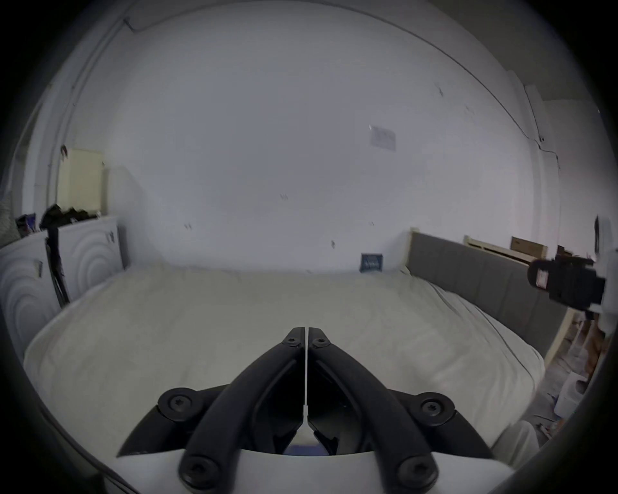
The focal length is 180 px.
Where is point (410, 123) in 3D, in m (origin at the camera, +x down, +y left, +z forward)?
(-0.907, -0.738, 0.998)

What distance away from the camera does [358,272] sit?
1.183 metres

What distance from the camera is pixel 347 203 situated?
1.082 m

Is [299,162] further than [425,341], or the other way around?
[299,162]

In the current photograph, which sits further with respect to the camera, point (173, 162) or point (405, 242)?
point (405, 242)

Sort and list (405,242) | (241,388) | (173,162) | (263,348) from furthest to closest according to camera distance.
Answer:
(405,242), (173,162), (263,348), (241,388)

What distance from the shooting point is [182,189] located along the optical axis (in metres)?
0.882

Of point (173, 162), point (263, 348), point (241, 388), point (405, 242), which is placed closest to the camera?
point (241, 388)

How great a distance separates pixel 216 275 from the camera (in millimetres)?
999

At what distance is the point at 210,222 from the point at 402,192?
1261 millimetres

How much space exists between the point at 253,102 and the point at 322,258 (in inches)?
42.91

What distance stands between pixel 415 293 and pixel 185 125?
162.6 cm

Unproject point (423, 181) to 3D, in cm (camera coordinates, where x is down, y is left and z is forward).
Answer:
(-48.5, -82.7, 110.9)

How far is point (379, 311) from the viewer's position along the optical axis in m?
0.738

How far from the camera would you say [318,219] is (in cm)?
108.5

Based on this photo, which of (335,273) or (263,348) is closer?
(263,348)

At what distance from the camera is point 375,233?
1.153 m

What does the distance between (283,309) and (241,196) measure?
680mm

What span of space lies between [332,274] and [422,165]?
40.48 inches

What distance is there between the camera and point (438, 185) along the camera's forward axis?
3.709 ft

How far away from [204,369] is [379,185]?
4.126 ft

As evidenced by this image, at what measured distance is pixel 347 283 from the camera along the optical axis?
1029mm

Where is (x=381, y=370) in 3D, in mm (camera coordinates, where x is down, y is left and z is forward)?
(359, -213, 432)
